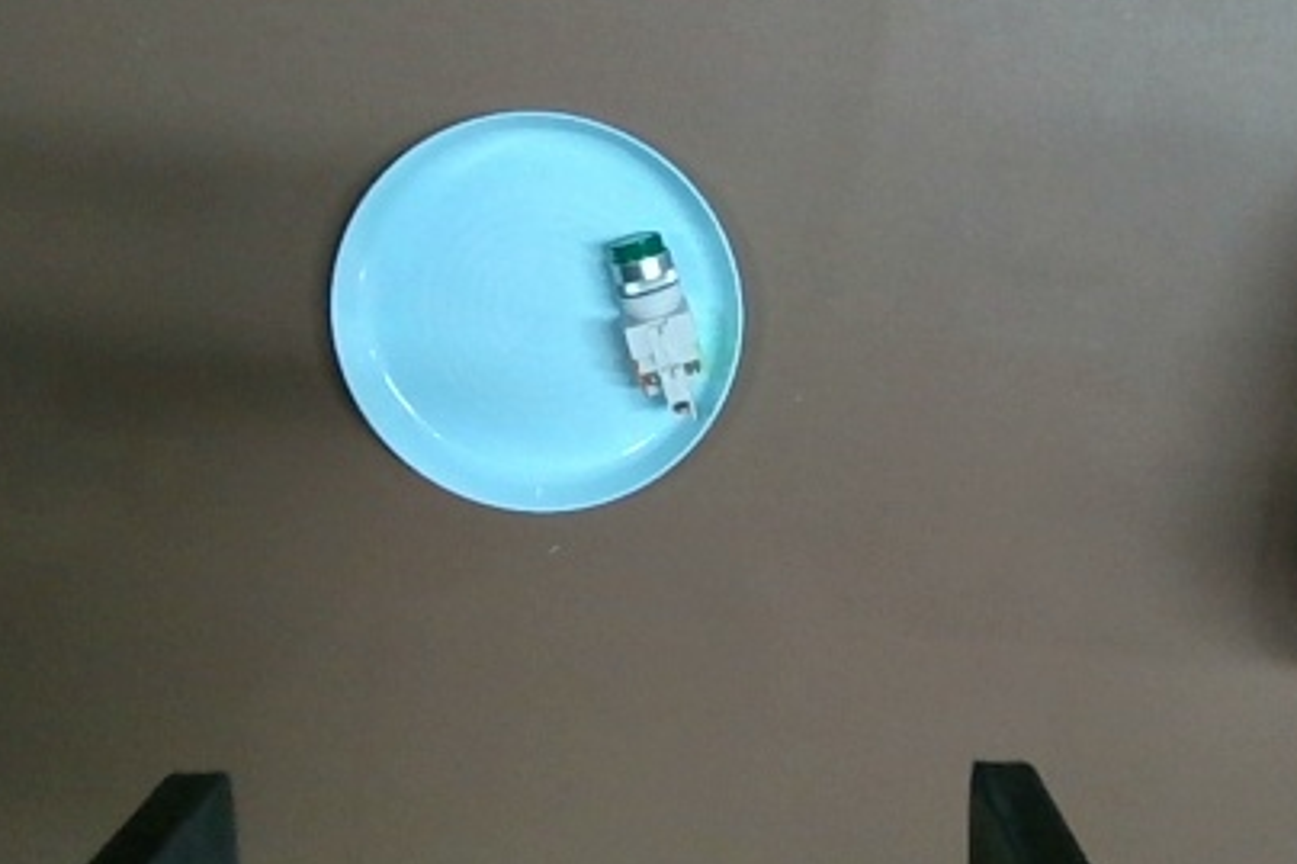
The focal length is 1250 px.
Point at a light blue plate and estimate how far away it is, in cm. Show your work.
Location: (473, 313)
Endpoints: (332, 311), (743, 311)
Span in pixels = 743 - 332 = 411 px
True span ≈ 18.6 cm
Distance = focal length · true span / span in pixels = 1250 · 18.6 / 411 = 56.6 cm
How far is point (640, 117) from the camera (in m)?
0.554
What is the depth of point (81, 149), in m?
0.556
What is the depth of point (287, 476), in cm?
59.3
